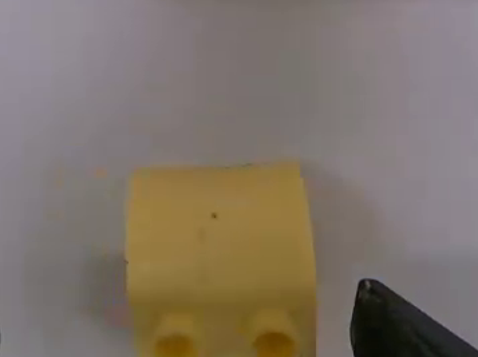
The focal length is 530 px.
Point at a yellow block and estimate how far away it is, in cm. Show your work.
Pixel: (220, 248)
Opposite edges: (132, 304), (315, 298)
Size in the image = sqrt((315 - 132)^2 + (304 - 298)^2) = 183 px
Physical size ≈ 2.9 cm
Distance from the camera = focal length * physical size / size in the image = 530 * 2.9 / 183 = 8.4 cm
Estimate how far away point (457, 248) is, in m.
0.103
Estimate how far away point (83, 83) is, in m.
0.099
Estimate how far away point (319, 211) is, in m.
0.103
